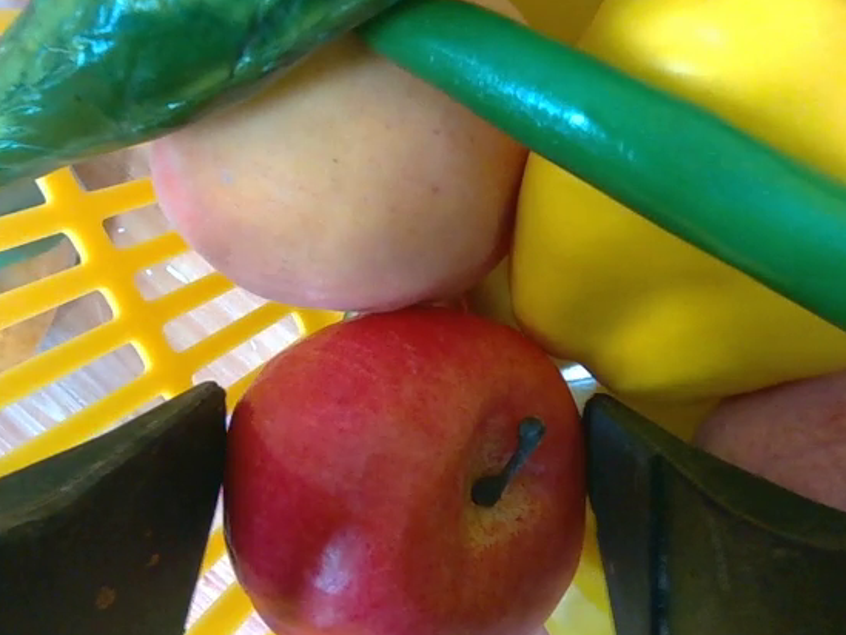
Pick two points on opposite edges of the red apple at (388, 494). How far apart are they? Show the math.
Physical size ≈ 6.7 cm
Endpoints: (225, 500), (584, 488)
Apparent size = sqrt((584 - 225)^2 + (500 - 488)^2) = 359 px
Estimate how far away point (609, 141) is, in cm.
7.5
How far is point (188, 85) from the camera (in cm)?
7.9
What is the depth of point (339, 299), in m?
0.11
